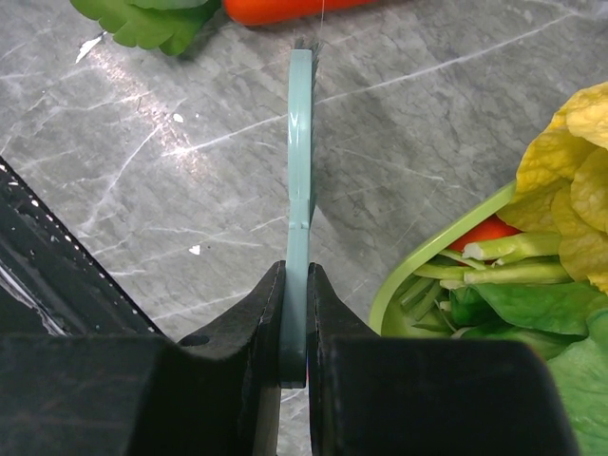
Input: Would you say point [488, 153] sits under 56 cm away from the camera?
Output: Yep
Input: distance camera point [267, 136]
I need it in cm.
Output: The camera is 29.5 cm from point [267, 136].
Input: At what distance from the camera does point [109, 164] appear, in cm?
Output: Approximately 30.2 cm.
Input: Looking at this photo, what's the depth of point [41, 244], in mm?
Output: It's roughly 312 mm from the lens.
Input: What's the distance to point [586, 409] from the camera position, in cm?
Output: Depth: 14.5 cm.
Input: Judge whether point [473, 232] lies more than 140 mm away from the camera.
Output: Yep
